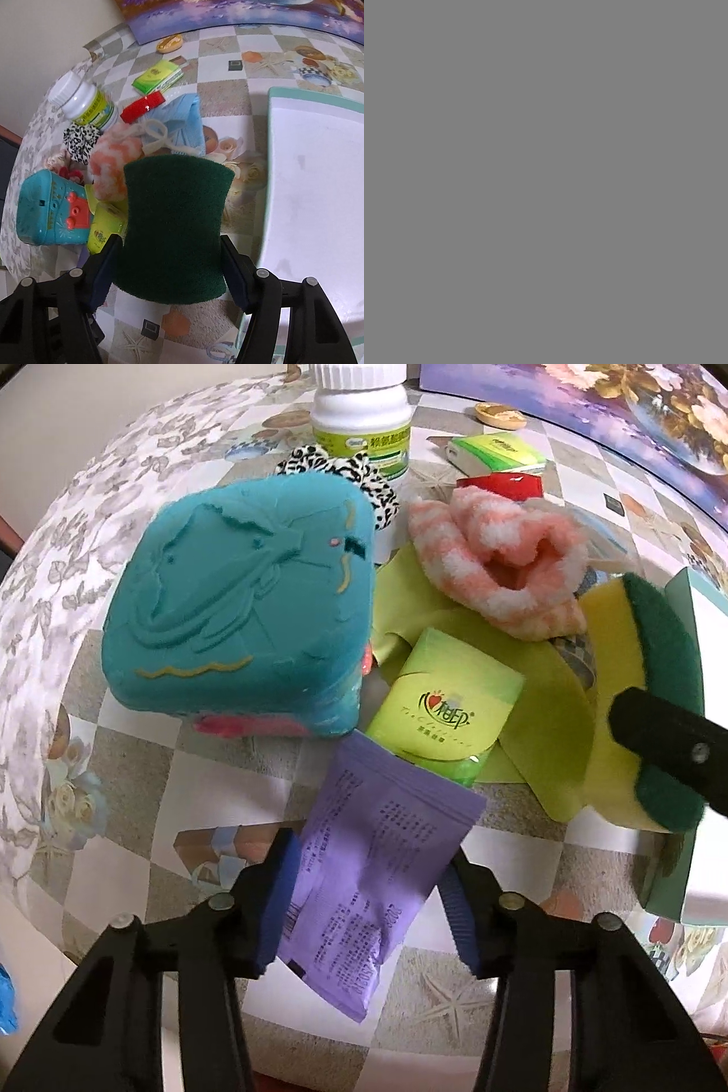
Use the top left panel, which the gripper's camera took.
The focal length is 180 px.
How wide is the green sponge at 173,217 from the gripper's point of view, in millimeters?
~56 millimeters.
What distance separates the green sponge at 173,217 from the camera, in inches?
~3.9 inches.
